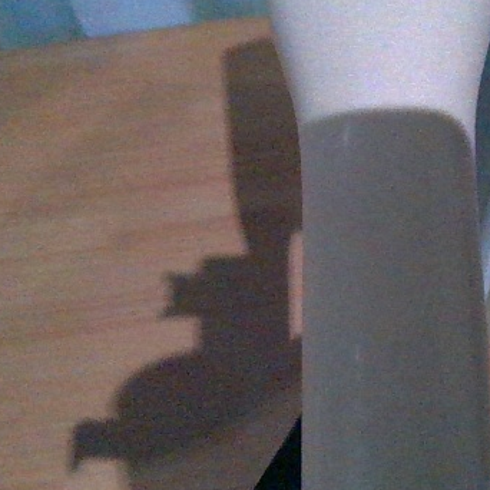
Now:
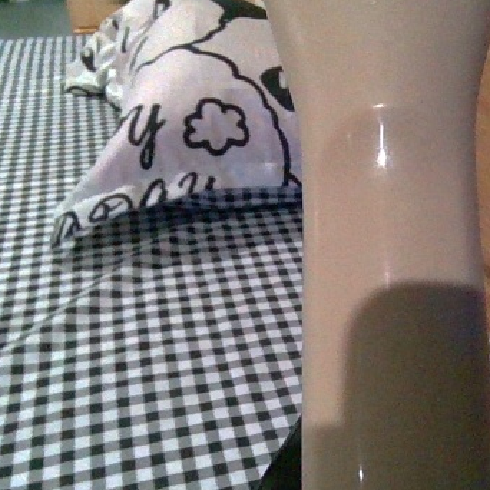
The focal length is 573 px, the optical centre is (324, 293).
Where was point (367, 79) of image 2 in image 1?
moved
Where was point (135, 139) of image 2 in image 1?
out of view
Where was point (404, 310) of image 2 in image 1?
moved
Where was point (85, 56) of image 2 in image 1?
out of view
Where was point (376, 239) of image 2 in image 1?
moved
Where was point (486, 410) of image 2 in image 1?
on the gripper
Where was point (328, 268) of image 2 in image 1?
moved
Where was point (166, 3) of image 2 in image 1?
out of view
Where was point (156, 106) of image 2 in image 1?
out of view
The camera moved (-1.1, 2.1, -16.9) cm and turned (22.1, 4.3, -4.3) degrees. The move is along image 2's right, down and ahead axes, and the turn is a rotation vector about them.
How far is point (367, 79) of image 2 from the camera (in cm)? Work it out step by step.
Match in image 1: it moved, so can't triangulate
Depth by eye ≈ 7.9 cm
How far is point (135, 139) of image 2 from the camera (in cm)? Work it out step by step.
Match in image 1: out of view, so can't triangulate
Depth by eye ≈ 58.6 cm
